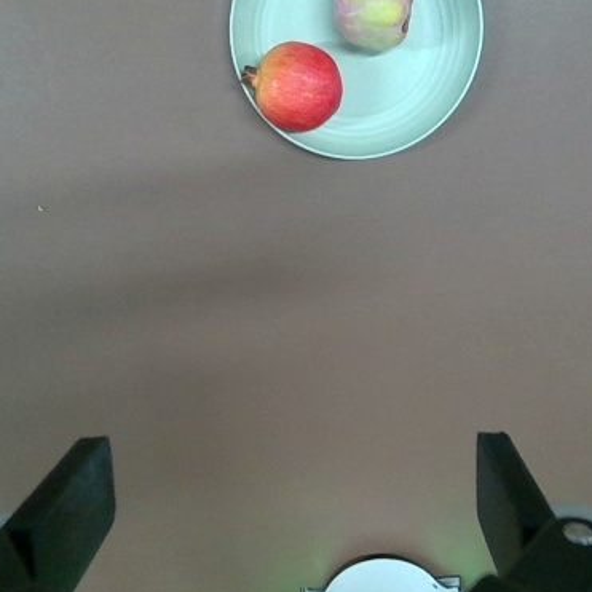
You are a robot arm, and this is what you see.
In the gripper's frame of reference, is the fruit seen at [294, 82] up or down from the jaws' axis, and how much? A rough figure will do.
Shift 0.13 m up.
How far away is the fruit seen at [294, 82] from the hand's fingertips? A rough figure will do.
The fruit seen at [294, 82] is 0.39 m away.
